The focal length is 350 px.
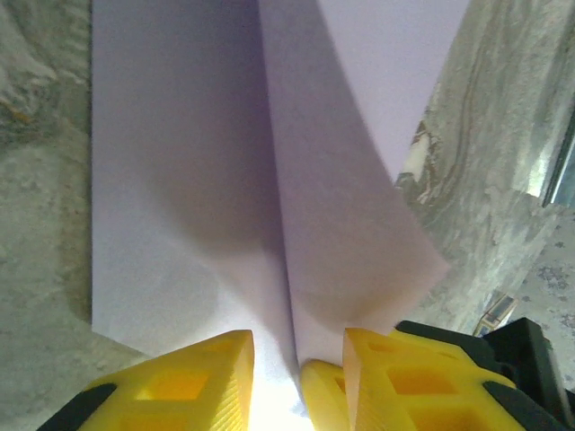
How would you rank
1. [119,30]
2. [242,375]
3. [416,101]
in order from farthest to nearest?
[416,101], [242,375], [119,30]

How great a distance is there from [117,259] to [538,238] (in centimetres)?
56.7

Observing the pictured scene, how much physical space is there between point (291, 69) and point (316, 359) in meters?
0.10

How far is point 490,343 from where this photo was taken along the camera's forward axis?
15.7 cm

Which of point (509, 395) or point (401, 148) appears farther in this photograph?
point (401, 148)

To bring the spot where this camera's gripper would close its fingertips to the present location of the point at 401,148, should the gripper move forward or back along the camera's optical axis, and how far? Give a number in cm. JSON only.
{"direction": "forward", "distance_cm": 3.5}

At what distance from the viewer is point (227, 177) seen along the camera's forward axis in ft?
0.27

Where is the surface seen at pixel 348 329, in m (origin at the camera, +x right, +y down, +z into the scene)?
(0.014, 0.028, 0.087)

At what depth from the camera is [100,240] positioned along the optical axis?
0.220 feet

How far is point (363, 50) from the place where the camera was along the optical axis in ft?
0.30

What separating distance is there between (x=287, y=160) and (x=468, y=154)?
12.7 centimetres

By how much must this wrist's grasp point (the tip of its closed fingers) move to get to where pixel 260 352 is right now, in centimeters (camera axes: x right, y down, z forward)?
(-1.2, 1.3, 3.1)

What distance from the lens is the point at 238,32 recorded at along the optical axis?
0.221 ft

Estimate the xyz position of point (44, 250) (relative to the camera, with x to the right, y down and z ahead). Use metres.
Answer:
(-0.043, 0.006, 0.061)

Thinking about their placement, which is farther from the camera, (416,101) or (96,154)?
(416,101)

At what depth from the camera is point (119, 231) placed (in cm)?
6.9

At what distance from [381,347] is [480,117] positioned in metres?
0.13

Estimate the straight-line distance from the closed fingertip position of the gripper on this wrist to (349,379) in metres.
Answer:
0.02

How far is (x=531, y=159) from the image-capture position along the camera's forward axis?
0.871 feet

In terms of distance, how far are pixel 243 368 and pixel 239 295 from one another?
0.087 feet

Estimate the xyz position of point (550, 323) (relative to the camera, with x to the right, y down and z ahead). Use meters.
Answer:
(0.453, 0.189, 0.612)

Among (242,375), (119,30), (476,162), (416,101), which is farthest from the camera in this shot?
(476,162)

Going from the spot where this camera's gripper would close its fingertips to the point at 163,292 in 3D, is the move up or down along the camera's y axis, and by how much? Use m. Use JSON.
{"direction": "up", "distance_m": 0.017}

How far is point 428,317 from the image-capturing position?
26.2 cm

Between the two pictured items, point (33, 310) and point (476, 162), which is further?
point (476, 162)

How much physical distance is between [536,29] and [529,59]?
15 millimetres

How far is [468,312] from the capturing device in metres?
0.37
